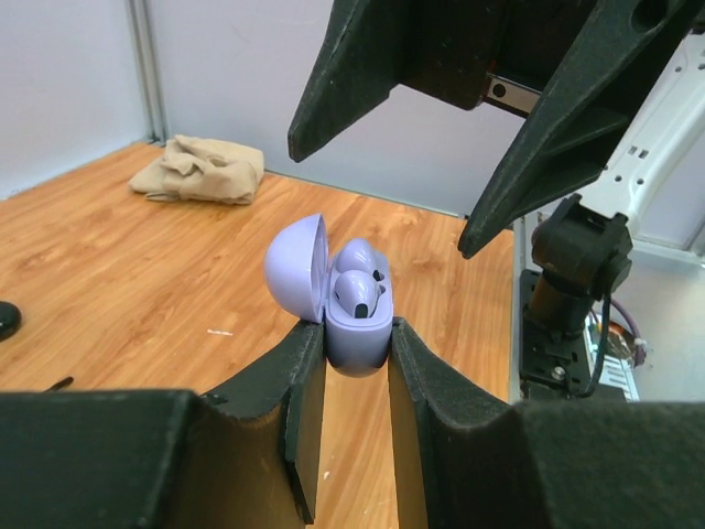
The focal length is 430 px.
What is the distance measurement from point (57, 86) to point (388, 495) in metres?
0.755

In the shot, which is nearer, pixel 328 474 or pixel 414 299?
pixel 328 474

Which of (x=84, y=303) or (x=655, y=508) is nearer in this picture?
(x=655, y=508)

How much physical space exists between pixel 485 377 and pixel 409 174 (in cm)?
45.7

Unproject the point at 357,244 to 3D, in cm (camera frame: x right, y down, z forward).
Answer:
(-0.1, -0.8, 14.5)

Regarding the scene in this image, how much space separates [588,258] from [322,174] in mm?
554

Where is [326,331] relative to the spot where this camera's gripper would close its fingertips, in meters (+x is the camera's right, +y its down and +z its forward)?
(-0.009, 0.000, -0.023)

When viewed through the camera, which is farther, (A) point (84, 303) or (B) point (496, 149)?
(B) point (496, 149)

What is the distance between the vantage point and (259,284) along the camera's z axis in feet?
1.684

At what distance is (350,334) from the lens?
0.121 meters

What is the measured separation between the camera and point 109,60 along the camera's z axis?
74.5 cm

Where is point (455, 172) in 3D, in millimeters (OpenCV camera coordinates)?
(171, -170, 764)

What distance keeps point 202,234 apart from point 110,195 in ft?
0.594

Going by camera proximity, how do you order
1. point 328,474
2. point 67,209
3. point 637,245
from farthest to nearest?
1. point 637,245
2. point 67,209
3. point 328,474

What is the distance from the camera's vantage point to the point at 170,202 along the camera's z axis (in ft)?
2.124

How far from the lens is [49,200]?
61.4 cm

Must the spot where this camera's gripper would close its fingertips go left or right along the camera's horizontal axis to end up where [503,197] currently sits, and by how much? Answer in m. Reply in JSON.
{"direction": "right", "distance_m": 0.043}

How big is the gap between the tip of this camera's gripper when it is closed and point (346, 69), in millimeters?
92

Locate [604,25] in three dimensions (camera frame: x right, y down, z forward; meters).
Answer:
(0.067, -0.067, 0.117)

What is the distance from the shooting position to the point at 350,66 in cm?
15.8

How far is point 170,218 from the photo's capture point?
2.000ft

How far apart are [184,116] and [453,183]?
55.2 cm

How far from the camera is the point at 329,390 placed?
1.309 feet

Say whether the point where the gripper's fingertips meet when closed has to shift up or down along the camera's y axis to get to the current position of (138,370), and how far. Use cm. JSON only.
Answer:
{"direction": "down", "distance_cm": 7.6}

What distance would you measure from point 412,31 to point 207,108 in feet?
2.493

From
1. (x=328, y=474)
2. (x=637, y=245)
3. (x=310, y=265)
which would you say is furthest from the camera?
(x=637, y=245)

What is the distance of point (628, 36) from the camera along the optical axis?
115mm
